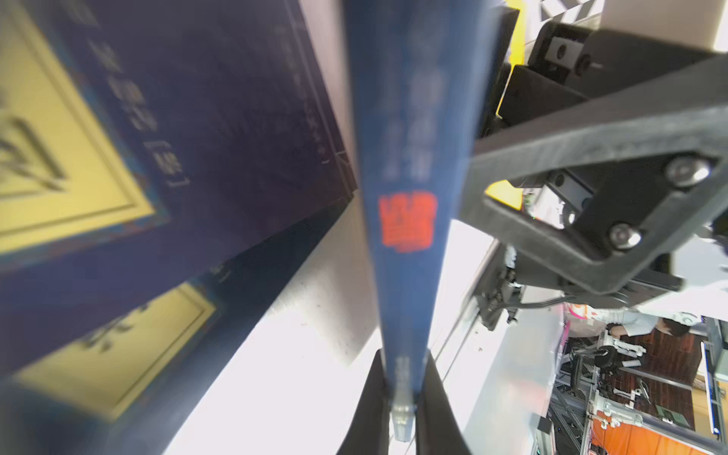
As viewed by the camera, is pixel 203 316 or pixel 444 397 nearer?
pixel 444 397

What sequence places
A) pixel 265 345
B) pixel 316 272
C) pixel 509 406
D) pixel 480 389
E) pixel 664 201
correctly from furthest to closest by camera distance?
pixel 509 406 > pixel 480 389 > pixel 316 272 > pixel 265 345 > pixel 664 201

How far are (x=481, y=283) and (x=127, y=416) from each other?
32.0 centimetres

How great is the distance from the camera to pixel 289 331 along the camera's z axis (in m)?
0.13

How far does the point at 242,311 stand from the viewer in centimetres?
11.7

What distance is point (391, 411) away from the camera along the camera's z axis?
7.6 centimetres

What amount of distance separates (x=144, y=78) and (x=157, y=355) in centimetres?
8.7

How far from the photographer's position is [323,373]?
15.1 cm

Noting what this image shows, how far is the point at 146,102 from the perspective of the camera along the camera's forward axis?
2.79 inches

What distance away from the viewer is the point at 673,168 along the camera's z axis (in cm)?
6.4

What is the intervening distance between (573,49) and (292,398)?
0.22m

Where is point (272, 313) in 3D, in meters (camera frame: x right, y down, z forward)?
(-0.051, 0.037, 0.127)

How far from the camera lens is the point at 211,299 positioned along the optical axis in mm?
107

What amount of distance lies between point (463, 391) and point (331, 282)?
0.24 metres

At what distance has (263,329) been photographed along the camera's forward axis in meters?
0.12

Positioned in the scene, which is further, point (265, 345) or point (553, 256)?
point (265, 345)

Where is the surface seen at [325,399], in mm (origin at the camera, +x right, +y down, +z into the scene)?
(-30, 92, 152)
